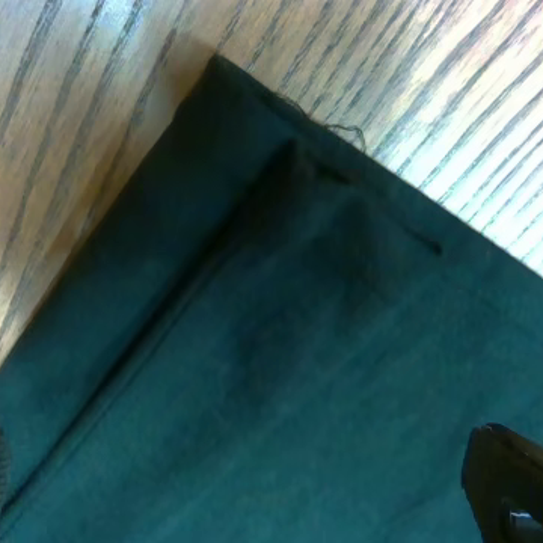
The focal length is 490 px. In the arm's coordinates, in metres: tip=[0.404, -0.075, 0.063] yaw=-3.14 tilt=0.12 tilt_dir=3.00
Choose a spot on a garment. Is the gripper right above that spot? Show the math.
Garment: pixel (285, 332)
Where the gripper would land: (211, 286)
Error right in the image ≈ 0.025 m
Error up in the image ≈ -0.019 m
Image right, in the arm's axes = (cos(yaw), sin(yaw)) = (cos(-3.14), sin(-3.14)) = (-1.000, -0.002)
Image up, in the arm's axes = (-sin(yaw), cos(yaw)) = (0.002, -1.000)
Move = error right × image right + error up × image up = 0.025 × (-1.000, -0.002) + (-0.019) × (0.002, -1.000) = (-0.025, 0.019) m
Target = tip + move = (0.404, -0.075) + (-0.025, 0.019) = (0.379, -0.056) m
Distance to move = √((-0.025)² + 0.019²) = 0.031 m
Lined up (within 0.02 m)? 0.031 ≥ 0.02, so no
